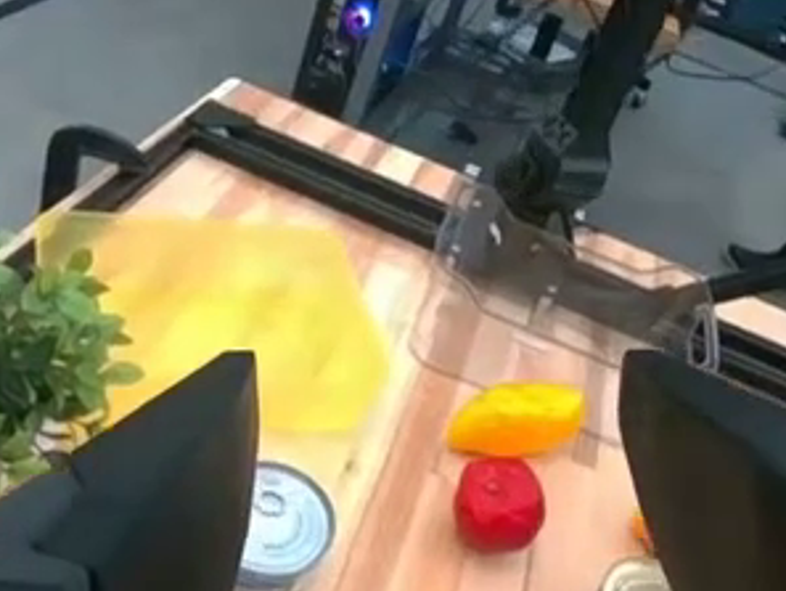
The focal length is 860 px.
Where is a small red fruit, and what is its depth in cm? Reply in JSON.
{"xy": [501, 494], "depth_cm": 59.8}
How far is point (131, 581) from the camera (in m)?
0.06
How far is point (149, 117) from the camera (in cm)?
260.3
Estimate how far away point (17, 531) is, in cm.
6.2
